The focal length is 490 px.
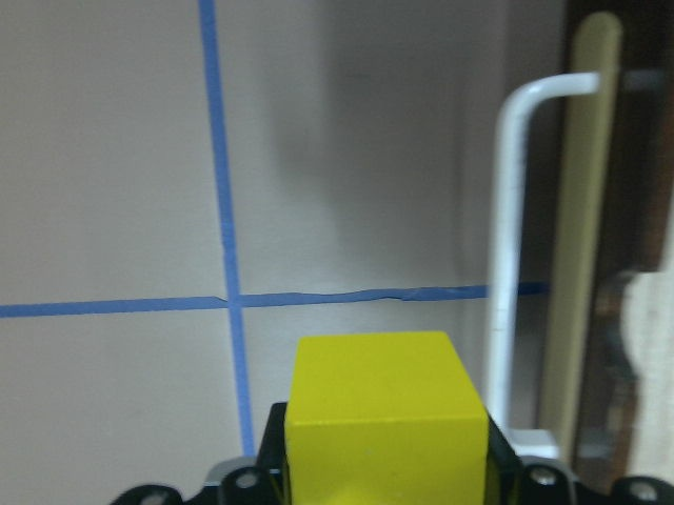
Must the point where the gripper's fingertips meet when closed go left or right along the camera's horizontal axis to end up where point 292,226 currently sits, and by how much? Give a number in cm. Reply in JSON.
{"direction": "left", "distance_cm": 4.7}

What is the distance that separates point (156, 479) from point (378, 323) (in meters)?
0.231

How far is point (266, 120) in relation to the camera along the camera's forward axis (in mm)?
332

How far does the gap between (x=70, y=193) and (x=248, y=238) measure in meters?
0.127

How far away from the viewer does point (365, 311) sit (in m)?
0.371

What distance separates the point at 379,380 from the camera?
135 mm

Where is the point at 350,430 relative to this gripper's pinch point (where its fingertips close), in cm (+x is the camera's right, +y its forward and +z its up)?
(-1.0, -4.2, 1.5)

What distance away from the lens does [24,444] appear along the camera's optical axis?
0.398m

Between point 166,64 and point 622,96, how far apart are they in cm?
27.0

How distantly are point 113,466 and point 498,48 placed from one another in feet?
1.430

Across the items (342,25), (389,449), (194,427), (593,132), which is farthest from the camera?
(194,427)

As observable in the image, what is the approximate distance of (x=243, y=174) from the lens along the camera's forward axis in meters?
0.341

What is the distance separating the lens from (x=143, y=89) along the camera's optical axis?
1.066 ft

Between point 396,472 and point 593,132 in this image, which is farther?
point 593,132

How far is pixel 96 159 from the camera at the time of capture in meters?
0.337

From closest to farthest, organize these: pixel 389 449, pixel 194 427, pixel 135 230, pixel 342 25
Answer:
pixel 389 449
pixel 342 25
pixel 135 230
pixel 194 427

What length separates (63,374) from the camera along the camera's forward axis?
38.1 cm

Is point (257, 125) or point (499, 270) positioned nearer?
point (499, 270)

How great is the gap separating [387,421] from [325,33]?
10.73 inches

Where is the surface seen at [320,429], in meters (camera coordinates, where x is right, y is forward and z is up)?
(-0.005, 0.118, -0.042)

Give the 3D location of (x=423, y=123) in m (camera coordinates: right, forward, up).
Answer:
(0.057, 0.334, 0.090)

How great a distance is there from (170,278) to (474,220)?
8.92 inches

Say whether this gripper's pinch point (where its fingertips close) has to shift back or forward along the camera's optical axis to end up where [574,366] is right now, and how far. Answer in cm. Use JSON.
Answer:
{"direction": "forward", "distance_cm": 5.3}

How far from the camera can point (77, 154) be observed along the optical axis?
1.101ft

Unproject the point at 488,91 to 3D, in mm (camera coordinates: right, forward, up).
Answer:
(100, 329, 110)

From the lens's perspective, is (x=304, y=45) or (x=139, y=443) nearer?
(x=304, y=45)

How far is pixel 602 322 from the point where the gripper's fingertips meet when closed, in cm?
10.2
